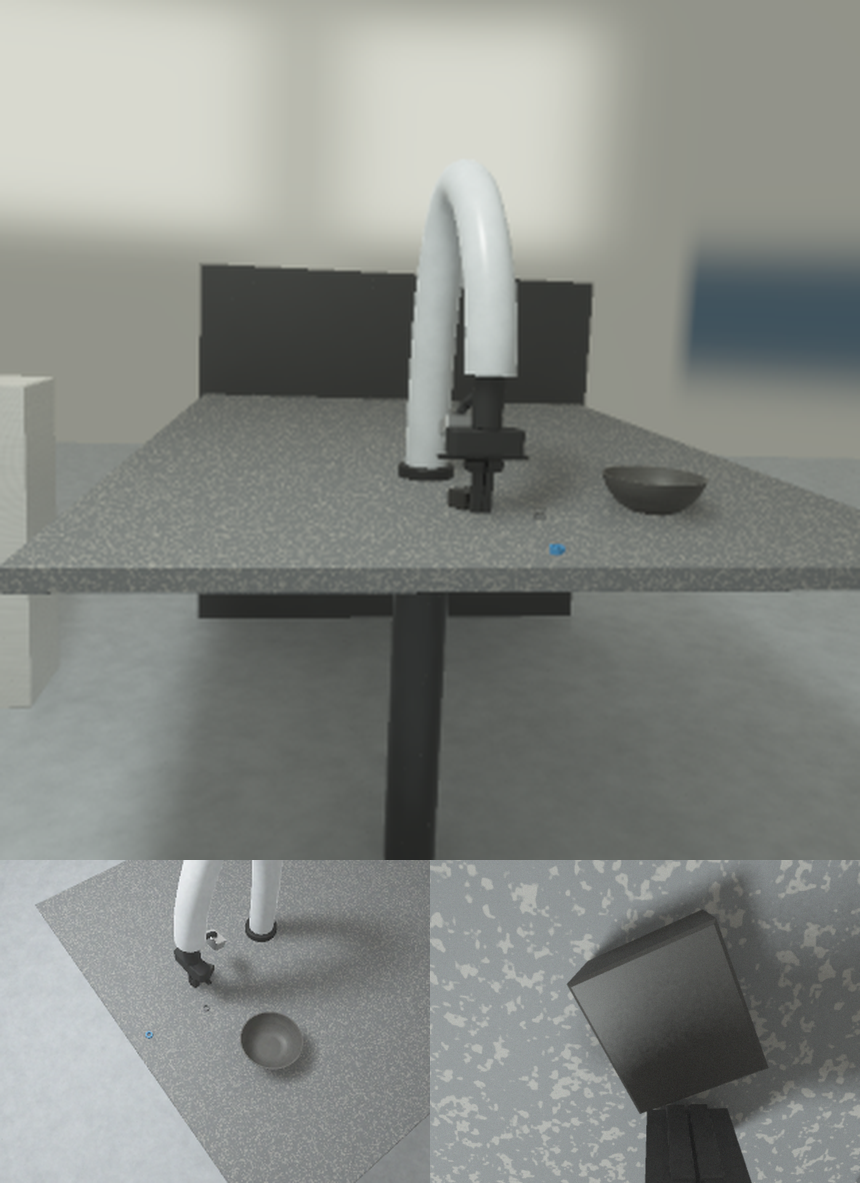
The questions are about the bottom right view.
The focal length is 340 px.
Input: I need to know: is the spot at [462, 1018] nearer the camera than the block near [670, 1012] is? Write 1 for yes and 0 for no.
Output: 0
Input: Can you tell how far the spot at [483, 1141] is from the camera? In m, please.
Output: About 0.123 m.
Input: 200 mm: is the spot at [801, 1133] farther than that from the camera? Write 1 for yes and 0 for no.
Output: 0
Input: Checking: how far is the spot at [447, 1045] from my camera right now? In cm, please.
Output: About 10.9 cm.
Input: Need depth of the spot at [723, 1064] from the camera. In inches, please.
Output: About 3.1 in.
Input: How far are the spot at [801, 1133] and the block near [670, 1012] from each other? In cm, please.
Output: About 7.7 cm.
